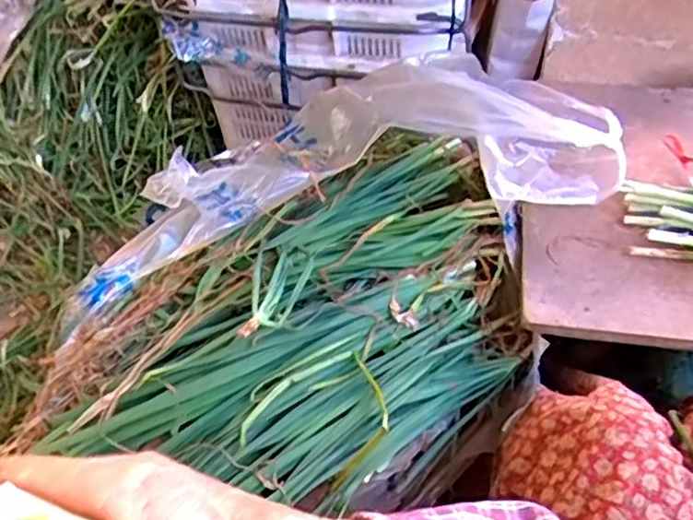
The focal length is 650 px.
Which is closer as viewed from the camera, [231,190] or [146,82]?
[231,190]

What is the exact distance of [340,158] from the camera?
809 mm

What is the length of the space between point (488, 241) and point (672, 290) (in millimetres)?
177

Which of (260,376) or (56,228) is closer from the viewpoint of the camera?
(260,376)

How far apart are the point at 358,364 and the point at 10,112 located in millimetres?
1241

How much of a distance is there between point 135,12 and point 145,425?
3.670ft

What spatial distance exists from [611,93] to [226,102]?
673mm

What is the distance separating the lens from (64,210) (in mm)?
1320

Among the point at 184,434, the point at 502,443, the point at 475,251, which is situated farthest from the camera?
the point at 475,251

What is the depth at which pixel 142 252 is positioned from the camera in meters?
0.675

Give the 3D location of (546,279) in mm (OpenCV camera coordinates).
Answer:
(185, 18, 601)

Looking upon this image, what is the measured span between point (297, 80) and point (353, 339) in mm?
688

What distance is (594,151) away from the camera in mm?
714

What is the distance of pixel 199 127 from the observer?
4.495 feet

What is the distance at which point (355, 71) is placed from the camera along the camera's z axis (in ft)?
3.524

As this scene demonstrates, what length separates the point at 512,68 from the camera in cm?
125.8

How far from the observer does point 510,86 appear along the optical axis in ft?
2.506

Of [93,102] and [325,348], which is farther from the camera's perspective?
[93,102]

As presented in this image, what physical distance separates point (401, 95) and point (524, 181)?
0.169 meters

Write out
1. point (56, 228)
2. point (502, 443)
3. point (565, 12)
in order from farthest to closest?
point (56, 228), point (565, 12), point (502, 443)

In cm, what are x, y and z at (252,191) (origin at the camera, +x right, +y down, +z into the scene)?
(-10.4, -7.6, 71.7)

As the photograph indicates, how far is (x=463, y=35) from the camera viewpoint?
3.277 ft

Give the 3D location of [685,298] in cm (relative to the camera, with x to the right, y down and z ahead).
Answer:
(30.7, 3.5, 58.9)
